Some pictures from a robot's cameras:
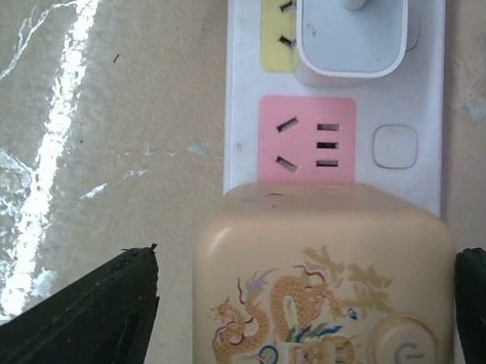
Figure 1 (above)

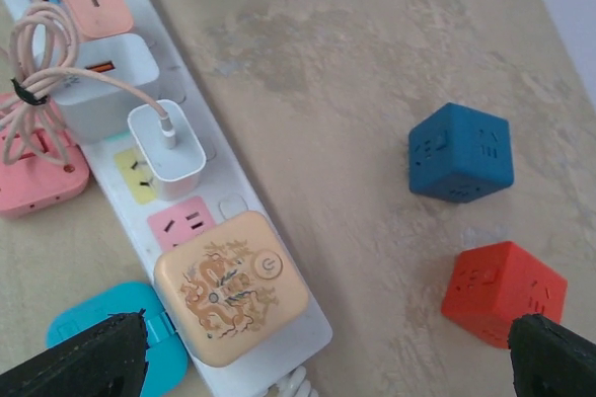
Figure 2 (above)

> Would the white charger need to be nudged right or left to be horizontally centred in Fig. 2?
Right
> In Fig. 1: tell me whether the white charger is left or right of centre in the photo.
Right
